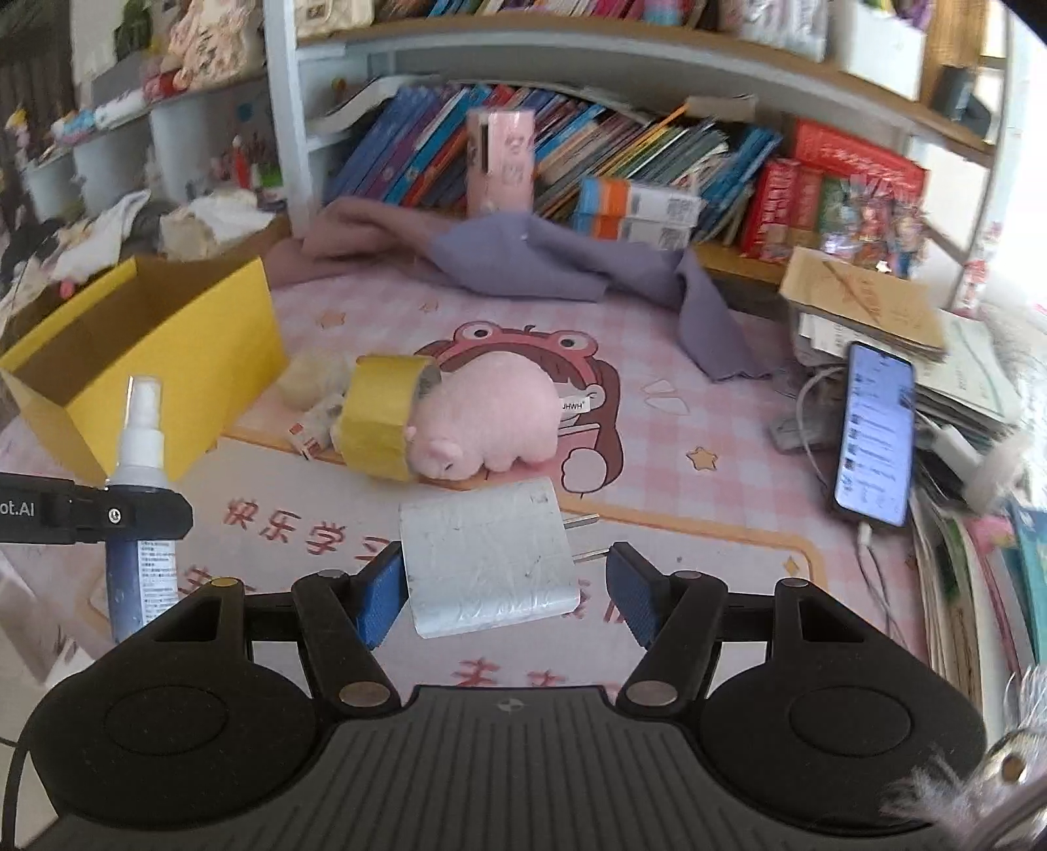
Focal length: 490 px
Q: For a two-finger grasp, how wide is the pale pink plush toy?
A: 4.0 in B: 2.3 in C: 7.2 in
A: A
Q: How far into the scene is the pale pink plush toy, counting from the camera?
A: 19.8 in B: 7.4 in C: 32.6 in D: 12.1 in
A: D
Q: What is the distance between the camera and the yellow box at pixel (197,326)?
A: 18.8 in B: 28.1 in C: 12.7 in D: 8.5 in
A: C
